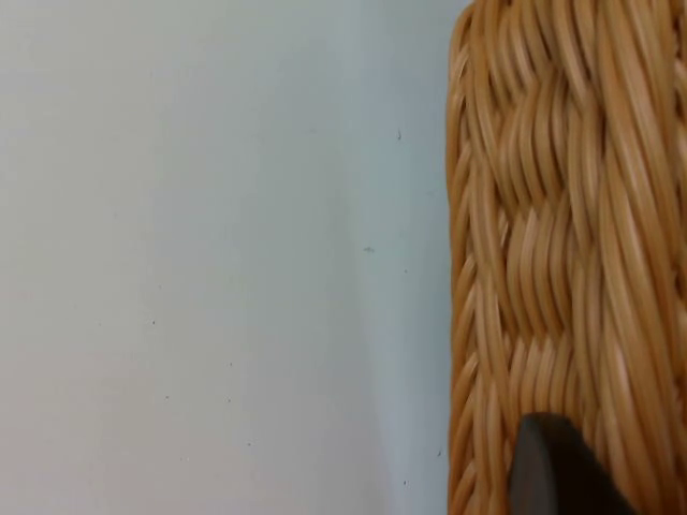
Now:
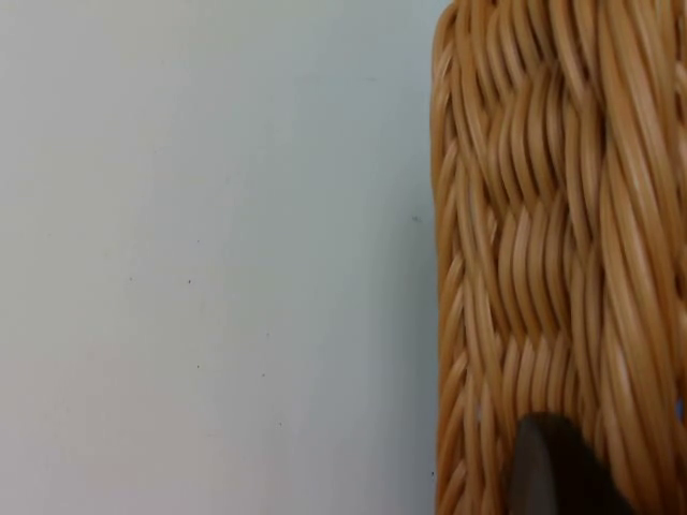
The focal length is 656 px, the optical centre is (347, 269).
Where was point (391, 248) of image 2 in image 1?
[342, 277]
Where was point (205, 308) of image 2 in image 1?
[166, 345]
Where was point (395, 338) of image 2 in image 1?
[353, 359]
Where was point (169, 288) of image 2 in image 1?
[130, 330]
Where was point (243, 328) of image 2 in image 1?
[203, 360]
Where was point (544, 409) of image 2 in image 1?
moved
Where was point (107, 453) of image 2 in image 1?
[83, 478]
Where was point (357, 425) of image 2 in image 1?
[321, 441]
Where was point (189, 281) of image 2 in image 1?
[149, 322]
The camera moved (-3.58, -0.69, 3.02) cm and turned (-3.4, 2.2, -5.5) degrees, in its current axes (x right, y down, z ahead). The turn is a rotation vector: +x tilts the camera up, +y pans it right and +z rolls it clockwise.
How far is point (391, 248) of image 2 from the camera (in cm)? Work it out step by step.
In image 1: (342, 277)
Lens distortion: small
Without the rotation = (342, 277) rotated by (3.4, -2.2, 5.5) degrees = (318, 236)
Parallax in x = 318 - 391 = -73 px
Pixels from centre = 318 - 347 = -29 px
Depth = (focal length * move right - pixels from centre * move ahead) / parallax = (656 * (-3.58) - (-29) * 3.02) / (-73) = (-2348.48 - (-87.58)) / (-73) = -2260.9 / (-73) = 31.0 cm
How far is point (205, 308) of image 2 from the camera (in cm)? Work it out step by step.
In image 1: (166, 345)
Lens distortion: small
Without the rotation = (166, 345) rotated by (3.4, -2.2, 5.5) degrees = (135, 287)
Parallax in x = 135 - 205 = -70 px
Pixels from centre = 135 - 347 = -212 px
Depth = (focal length * move right - pixels from centre * move ahead) / parallax = (656 * (-3.58) - (-212) * 3.02) / (-70) = (-2348.48 - (-640.24)) / (-70) = -1708.24 / (-70) = 24.4 cm
